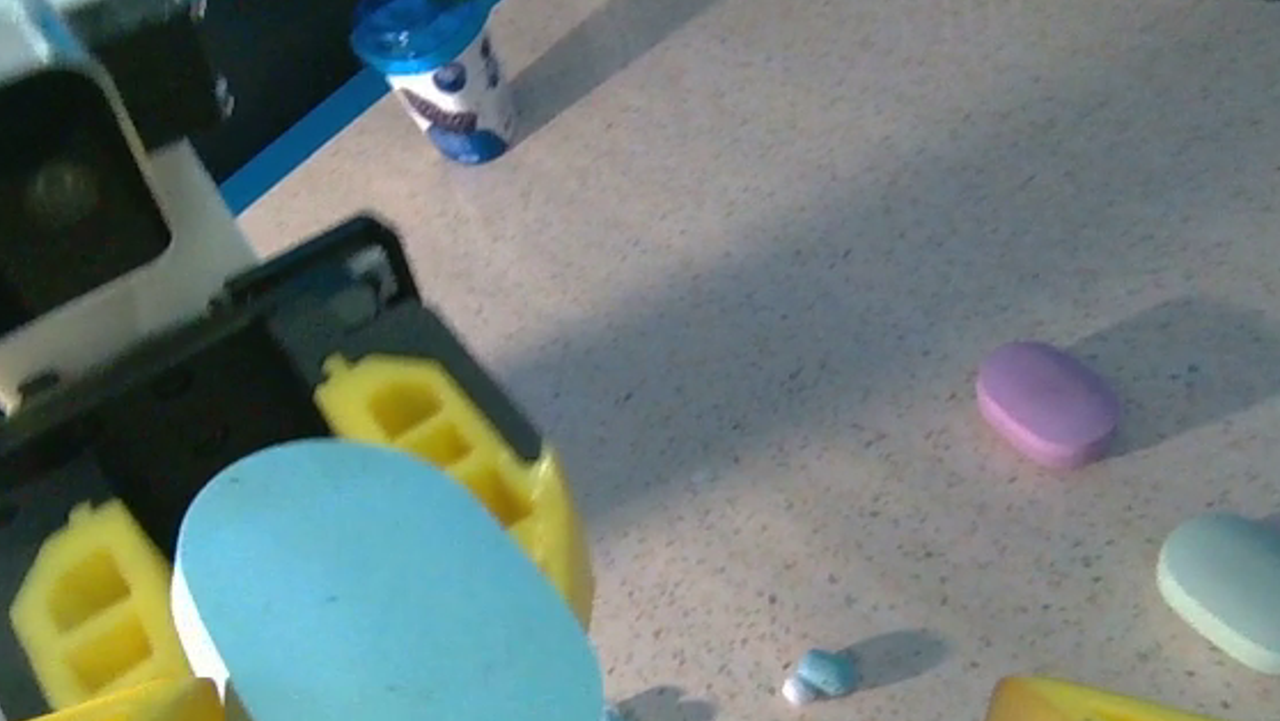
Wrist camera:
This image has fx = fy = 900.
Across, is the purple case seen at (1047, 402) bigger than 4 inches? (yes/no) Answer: no
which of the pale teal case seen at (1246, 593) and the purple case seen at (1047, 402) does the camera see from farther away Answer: purple case
